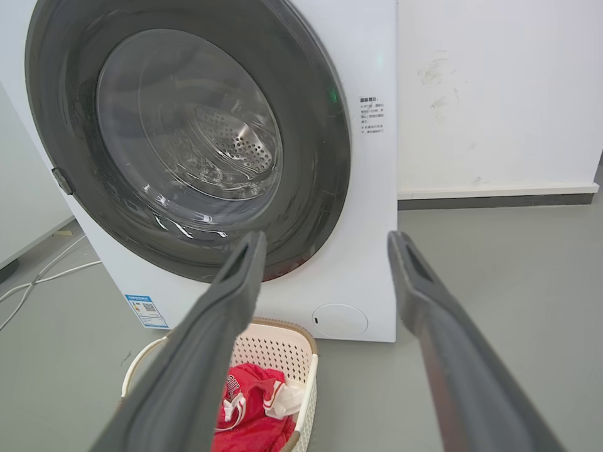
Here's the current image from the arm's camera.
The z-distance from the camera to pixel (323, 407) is 58.7 cm.
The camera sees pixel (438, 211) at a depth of 107.3 cm.
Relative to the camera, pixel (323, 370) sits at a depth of 64.9 cm.
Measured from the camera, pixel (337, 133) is 36.4 cm away.
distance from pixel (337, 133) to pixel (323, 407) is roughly 50.9 cm
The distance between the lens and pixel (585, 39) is 73.6 cm.
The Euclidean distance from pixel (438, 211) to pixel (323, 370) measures 70.9 cm.
